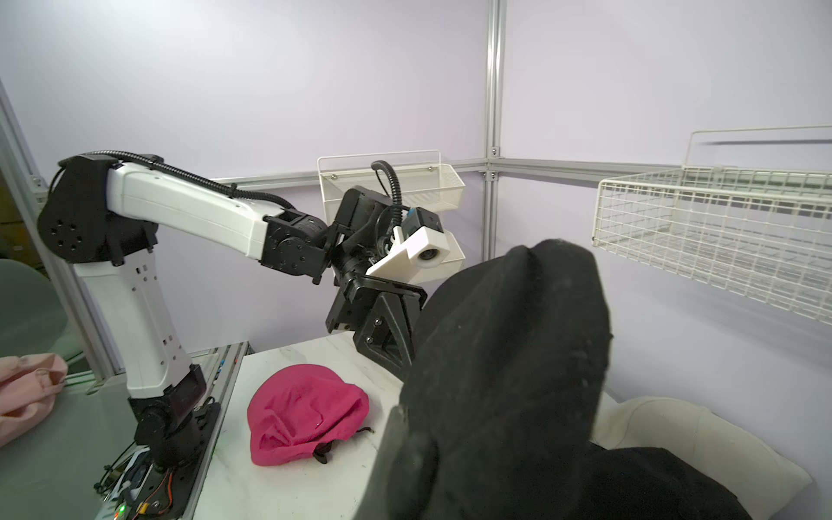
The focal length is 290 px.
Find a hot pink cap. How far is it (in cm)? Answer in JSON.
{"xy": [307, 410], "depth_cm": 53.9}
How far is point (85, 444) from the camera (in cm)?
52.8
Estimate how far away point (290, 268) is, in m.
0.35
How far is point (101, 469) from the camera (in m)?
0.48
